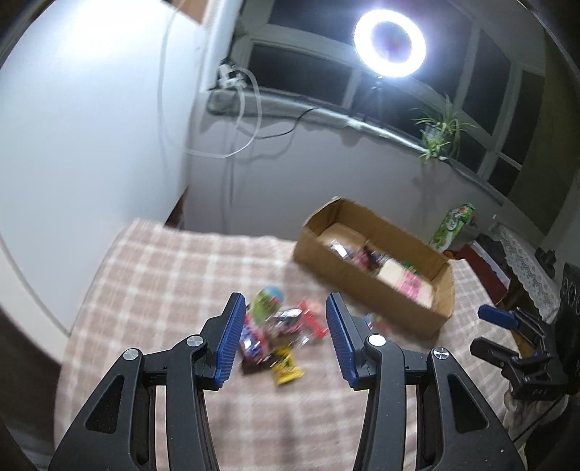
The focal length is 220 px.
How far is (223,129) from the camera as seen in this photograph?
0.596 m

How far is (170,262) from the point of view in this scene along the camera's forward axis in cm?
27.9

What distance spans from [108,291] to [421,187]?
3.252ft

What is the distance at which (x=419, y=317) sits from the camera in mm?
252

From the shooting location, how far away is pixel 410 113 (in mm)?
673

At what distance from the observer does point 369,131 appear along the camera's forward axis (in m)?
0.620

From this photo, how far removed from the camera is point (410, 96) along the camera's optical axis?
2.069 feet

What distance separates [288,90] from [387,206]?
0.955 metres

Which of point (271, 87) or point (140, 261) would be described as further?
point (271, 87)

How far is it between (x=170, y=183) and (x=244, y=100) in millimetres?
311

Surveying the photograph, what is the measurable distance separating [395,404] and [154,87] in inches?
18.98

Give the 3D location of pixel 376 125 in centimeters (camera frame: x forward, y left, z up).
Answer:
(66.5, -32.1, 40.6)

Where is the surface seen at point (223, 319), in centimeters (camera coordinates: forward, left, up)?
(9.2, 2.7, -3.5)

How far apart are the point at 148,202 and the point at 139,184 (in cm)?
6.4

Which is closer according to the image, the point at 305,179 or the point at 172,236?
the point at 172,236

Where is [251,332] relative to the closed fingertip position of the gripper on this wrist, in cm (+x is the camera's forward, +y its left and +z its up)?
(8.7, 3.5, -6.0)

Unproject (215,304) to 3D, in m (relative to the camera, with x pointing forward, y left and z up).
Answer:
(0.252, 0.085, -0.077)

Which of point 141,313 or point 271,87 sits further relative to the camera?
point 271,87

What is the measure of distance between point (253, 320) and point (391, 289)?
0.173m

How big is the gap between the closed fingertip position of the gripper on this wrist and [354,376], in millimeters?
73

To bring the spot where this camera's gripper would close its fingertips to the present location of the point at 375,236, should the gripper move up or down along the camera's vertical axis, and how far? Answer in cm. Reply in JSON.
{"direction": "up", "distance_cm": 4.3}

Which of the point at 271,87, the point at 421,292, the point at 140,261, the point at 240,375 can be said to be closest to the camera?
the point at 240,375

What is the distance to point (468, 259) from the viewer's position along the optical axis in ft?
2.372

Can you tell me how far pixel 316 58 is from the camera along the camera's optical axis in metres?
1.019

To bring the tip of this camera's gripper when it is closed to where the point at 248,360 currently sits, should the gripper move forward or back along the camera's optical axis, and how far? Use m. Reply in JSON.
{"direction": "forward", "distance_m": 0.070}

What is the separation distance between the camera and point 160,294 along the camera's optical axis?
0.238m

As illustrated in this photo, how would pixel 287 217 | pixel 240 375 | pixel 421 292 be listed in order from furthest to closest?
pixel 287 217, pixel 421 292, pixel 240 375
